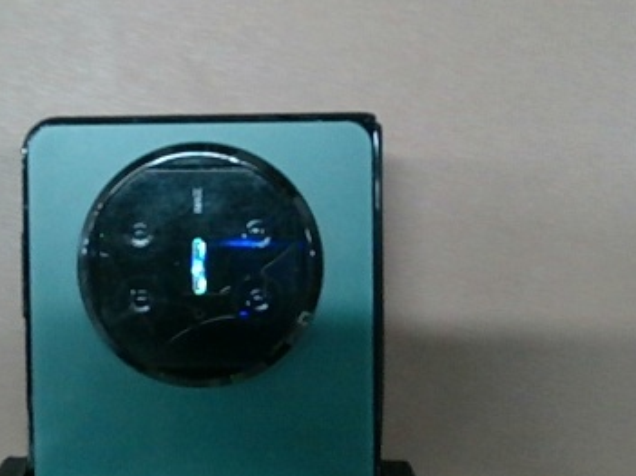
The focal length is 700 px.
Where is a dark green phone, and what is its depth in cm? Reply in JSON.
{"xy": [202, 250], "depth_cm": 12.4}
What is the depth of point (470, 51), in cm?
16.5
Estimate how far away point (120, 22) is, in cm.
16.5
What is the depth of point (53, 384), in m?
0.130
